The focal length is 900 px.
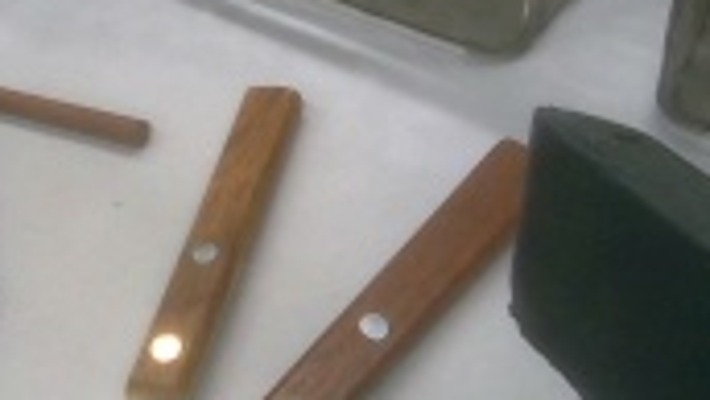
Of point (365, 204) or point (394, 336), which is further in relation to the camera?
point (365, 204)

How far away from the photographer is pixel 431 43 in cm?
27.0

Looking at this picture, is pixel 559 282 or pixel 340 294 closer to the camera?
pixel 559 282

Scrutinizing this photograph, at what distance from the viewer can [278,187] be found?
0.238m

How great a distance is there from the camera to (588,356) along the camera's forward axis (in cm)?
9.8

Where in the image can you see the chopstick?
(2, 101)

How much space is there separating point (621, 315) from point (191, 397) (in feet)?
0.419

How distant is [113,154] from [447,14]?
0.102 meters

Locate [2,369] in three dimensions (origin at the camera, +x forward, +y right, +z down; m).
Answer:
(0.206, -0.083, 0.041)

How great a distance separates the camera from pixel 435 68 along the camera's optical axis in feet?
0.861

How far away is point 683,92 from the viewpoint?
0.747ft

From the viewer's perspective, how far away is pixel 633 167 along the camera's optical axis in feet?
0.300

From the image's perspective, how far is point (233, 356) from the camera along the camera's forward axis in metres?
0.205

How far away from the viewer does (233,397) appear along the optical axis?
19.9 centimetres

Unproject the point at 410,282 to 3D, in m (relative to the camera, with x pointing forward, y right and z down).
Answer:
(0.201, 0.011, 0.017)

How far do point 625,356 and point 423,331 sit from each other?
0.111m

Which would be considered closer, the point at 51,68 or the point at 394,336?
the point at 394,336

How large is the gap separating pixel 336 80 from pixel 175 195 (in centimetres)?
6.0
